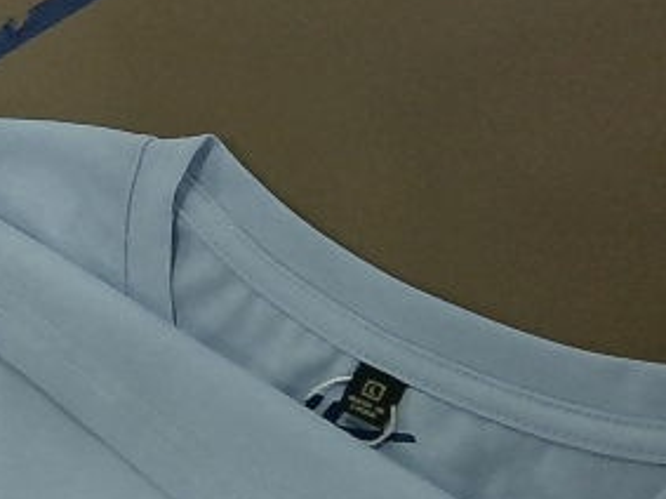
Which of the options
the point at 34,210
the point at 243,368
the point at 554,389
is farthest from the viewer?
the point at 34,210

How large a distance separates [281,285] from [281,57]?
0.069 meters

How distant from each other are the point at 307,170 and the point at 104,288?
0.249 feet

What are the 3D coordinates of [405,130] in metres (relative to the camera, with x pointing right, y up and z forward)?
(0.020, 0.034, 0.317)

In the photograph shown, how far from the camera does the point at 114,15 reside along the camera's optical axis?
350mm

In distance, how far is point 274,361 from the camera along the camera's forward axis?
32.4cm

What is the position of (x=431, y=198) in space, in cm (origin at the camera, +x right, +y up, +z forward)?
(2.7, 1.4, 31.3)

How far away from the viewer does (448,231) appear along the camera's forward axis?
311 millimetres

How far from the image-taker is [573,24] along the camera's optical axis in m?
0.305

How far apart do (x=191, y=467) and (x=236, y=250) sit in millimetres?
67

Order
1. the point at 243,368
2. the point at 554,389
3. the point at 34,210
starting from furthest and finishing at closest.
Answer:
1. the point at 34,210
2. the point at 243,368
3. the point at 554,389

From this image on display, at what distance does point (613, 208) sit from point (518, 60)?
0.157ft

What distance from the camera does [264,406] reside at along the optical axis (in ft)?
1.057

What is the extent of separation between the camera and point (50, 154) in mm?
353

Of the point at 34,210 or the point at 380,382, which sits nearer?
the point at 380,382

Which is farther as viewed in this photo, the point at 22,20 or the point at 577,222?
the point at 22,20

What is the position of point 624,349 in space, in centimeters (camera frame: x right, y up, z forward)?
(7.4, -2.6, 29.4)

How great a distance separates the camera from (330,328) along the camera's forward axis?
0.319 meters

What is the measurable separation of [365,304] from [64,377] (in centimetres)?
10.2

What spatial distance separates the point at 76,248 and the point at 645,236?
0.563ft

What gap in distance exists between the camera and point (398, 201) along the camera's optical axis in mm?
316

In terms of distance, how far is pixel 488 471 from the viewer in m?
0.302

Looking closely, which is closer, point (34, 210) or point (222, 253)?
point (222, 253)
